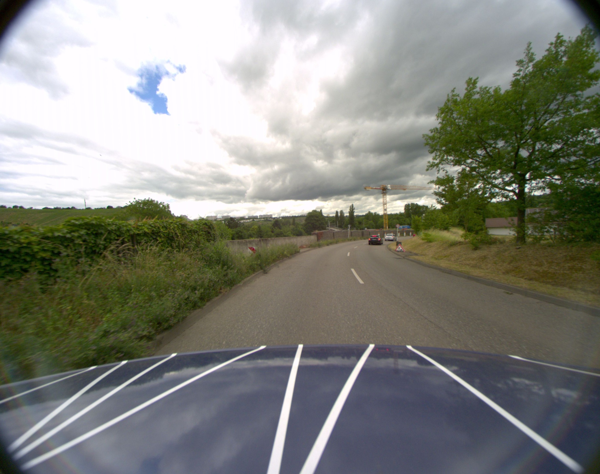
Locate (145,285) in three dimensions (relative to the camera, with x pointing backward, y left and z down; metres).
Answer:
(-3.50, 2.59, 0.76)

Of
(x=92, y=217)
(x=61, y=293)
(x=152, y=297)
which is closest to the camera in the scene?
(x=61, y=293)

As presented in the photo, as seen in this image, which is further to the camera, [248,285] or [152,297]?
[248,285]

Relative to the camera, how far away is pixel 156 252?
487 centimetres

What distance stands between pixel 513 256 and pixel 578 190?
2812mm

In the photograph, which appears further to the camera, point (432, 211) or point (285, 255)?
point (432, 211)

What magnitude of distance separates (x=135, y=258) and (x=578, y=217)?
1216cm

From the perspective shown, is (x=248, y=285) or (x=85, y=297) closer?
(x=85, y=297)

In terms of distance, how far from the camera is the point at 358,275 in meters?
9.19

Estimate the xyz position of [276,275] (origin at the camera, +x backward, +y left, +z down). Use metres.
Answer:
(-9.07, 1.06, 1.53)

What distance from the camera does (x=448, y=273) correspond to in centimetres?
875

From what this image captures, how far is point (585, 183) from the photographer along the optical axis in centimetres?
654

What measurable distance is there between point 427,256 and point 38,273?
656 inches

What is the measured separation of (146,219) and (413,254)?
2606 inches

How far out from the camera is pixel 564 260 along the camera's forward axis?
6.59 m

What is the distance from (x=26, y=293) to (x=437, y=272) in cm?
1151

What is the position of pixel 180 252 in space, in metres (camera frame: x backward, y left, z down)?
(-5.70, 3.26, 0.35)

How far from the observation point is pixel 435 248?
51.0ft

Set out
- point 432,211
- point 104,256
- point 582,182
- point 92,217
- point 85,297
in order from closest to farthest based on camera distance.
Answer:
1. point 85,297
2. point 104,256
3. point 582,182
4. point 432,211
5. point 92,217

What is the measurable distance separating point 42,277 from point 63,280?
1.08 feet

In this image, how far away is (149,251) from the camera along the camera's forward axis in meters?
4.70

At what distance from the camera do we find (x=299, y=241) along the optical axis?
22782 millimetres

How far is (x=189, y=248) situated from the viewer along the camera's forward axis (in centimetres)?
606
